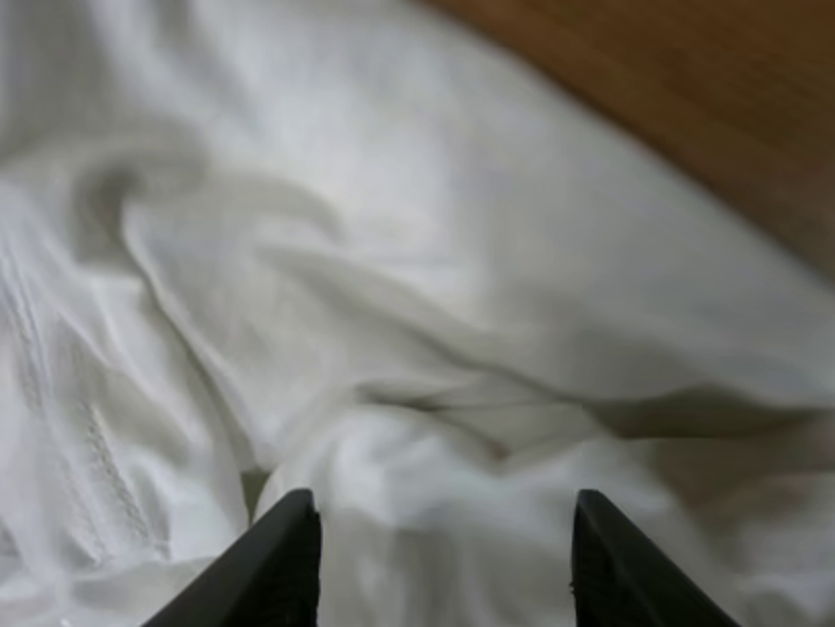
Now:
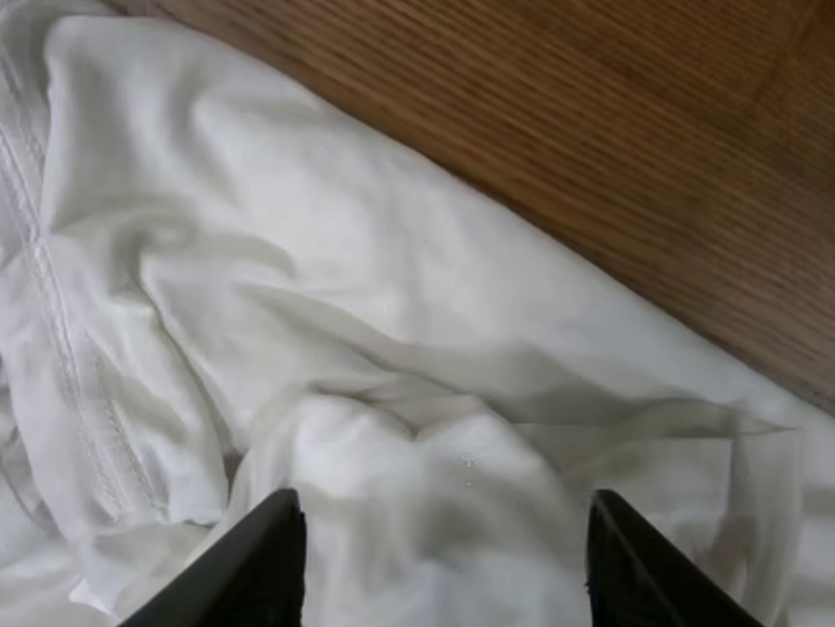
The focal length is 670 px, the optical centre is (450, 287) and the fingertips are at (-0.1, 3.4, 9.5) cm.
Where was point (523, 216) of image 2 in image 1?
[665, 159]
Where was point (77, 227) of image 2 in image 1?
[22, 165]
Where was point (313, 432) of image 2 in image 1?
[362, 451]
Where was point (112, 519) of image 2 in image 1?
[93, 561]
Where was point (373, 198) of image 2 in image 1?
[452, 127]
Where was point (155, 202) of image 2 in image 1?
[140, 130]
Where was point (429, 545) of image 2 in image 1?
[514, 607]
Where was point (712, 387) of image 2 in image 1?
out of view
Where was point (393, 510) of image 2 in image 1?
[467, 554]
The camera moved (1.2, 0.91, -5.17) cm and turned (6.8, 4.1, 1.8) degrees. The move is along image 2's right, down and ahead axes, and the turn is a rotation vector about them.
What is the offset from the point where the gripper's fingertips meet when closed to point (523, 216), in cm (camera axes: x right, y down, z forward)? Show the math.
Match in image 1: (665, 159)
Lens distortion: small
With the camera's turn undone = (665, 159) rotated by (-6.8, -4.1, -1.8) degrees = (608, 236)
Parallax in x = 608 - 523 = 85 px
Pixels from centre = 608 - 450 = 158 px
Depth = (focal length * move right - pixels from centre * move ahead) / parallax = (670 * 1.2 - 158 * (-5.17)) / 85 = (804 - (-816.86)) / 85 = 1620.86 / 85 = 19.1 cm
Right of the camera = (x - centre x) * depth / focal length = (523 - 450) * 19.1 / 670 = 2.1 cm
Down from the camera = (y - centre y) * depth / focal length = (216 - 287) * 19.1 / 670 = -2.0 cm
Offset = (right, down, depth) - fingertips = (2.1, -2.0, 19.1) - (-0.1, 3.4, 9.5) = (2.2, -5.4, 9.6) cm
If I closed now, would that point be between the fingertips? no
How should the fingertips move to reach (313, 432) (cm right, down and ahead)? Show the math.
Match in image 1: (362, 451)
Lens distortion: small
With the camera's turn undone = (362, 451) rotated by (-6.8, -4.1, -1.8) degrees = (315, 544)
Parallax in y = 544 - 432 = 112 px
Pixels from centre = 544 - 287 = 257 px
Depth = (focal length * move down - pixels from centre * move ahead) / parallax = (670 * 0.91 - 257 * (-5.17)) / 112 = (609.7 - (-1328.69)) / 112 = 1938.39 / 112 = 17.3 cm
Right of the camera = (x - centre x) * depth / focal length = (313 - 450) * 17.3 / 670 = -3.5 cm
Down from the camera = (y - centre y) * depth / focal length = (432 - 287) * 17.3 / 670 = 3.7 cm
Offset = (right, down, depth) - fingertips = (-3.5, 3.7, 17.3) - (-0.1, 3.4, 9.5) = (-3.4, 0.3, 7.8) cm
If I closed now, would that point be between the fingertips? no
